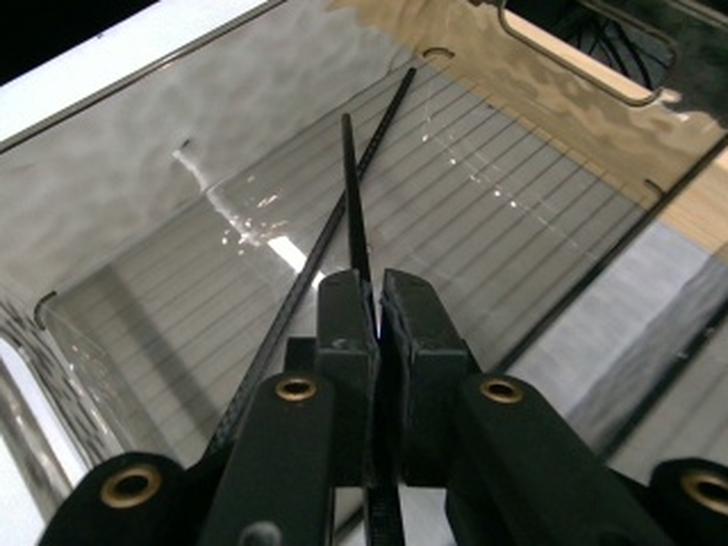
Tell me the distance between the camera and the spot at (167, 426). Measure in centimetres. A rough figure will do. 18
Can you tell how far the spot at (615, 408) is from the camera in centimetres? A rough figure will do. 19
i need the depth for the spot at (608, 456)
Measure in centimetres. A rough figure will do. 19
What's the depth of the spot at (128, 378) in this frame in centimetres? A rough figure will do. 19
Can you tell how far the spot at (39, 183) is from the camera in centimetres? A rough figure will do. 17
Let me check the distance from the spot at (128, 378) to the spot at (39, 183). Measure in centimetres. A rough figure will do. 8
